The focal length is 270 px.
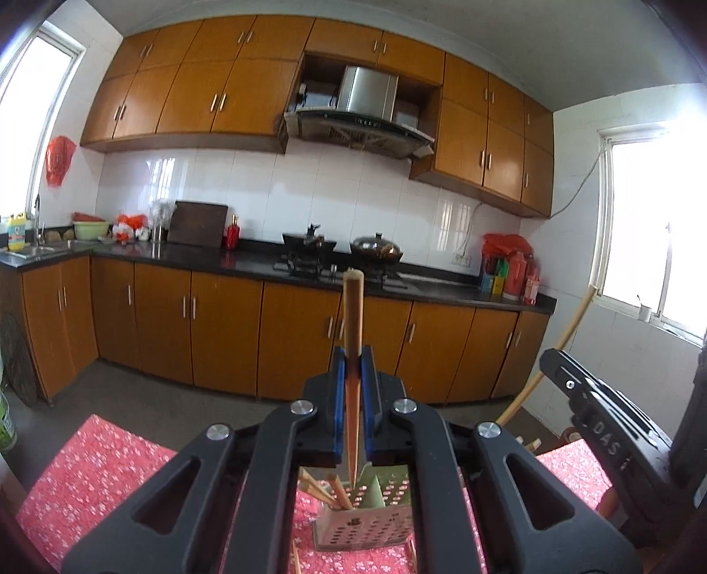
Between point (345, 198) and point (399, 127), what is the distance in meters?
0.634

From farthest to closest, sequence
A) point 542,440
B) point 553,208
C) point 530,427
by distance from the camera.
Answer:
point 553,208 → point 530,427 → point 542,440

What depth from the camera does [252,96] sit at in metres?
1.178

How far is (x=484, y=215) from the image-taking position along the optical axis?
1960mm

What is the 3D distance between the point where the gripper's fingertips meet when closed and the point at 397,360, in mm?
1395

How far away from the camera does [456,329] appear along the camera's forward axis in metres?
1.469

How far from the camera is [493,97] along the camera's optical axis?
1.388 m

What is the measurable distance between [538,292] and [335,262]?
1.577 m

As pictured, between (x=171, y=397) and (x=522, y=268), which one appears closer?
(x=171, y=397)

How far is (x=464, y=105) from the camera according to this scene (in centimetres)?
137.8

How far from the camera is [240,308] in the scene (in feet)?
4.066

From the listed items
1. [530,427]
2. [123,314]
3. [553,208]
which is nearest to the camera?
[123,314]

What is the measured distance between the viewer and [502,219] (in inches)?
78.57

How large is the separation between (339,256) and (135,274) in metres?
1.211

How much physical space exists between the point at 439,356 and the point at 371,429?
1.548m

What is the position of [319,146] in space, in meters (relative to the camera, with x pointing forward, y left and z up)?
(1.657, 0.226, 0.960)

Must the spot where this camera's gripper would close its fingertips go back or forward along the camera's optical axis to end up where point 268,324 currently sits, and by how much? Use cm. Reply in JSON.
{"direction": "forward", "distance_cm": 115.2}

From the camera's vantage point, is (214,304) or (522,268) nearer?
(214,304)

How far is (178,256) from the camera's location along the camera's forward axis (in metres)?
1.240

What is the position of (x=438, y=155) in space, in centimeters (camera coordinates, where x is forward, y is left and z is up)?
(143.5, -51.5, 80.0)

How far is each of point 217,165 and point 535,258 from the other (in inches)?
98.34

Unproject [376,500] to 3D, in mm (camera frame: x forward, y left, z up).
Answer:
(235, -27, -238)

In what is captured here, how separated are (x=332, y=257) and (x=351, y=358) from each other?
153.4 cm

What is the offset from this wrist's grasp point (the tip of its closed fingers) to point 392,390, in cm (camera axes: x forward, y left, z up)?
(-4.1, -1.4, -0.1)

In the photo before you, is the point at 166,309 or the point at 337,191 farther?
the point at 337,191

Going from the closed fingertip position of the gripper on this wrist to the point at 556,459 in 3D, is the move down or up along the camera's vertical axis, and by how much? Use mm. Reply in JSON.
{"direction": "down", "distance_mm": 375}

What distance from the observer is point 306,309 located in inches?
51.10
